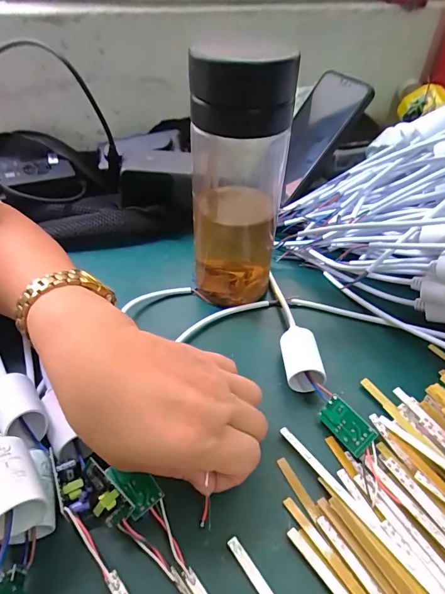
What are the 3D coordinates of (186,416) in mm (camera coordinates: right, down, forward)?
(-18, 61, 193)

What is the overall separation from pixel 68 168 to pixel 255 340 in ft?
0.977

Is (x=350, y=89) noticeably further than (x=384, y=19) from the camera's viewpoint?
No

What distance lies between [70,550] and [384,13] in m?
0.645

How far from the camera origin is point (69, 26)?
0.394 meters

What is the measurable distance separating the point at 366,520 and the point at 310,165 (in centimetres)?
33.4

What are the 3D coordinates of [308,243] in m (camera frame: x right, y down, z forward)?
(0.088, -0.055, 0.389)

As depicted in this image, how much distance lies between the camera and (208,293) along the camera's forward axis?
0.352 metres

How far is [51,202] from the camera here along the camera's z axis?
16.05 inches

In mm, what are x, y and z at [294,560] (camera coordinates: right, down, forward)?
(41, 148, 213)

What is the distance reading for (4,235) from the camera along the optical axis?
0.940 ft

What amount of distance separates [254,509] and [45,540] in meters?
0.121

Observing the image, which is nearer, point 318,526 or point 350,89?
point 318,526

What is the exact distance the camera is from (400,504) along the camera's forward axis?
0.753ft

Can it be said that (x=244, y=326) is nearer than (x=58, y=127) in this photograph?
Yes

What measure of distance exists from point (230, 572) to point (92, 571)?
77mm

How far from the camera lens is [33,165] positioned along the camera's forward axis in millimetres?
434

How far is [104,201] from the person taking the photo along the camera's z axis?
43.6 cm

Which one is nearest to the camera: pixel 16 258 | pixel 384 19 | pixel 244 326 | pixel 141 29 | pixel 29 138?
pixel 16 258

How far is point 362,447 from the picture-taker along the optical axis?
0.808 ft

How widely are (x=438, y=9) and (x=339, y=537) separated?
2.202ft

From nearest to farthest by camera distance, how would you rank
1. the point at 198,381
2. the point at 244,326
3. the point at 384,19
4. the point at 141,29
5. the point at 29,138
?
the point at 198,381 → the point at 244,326 → the point at 141,29 → the point at 29,138 → the point at 384,19

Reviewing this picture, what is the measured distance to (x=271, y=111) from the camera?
237mm
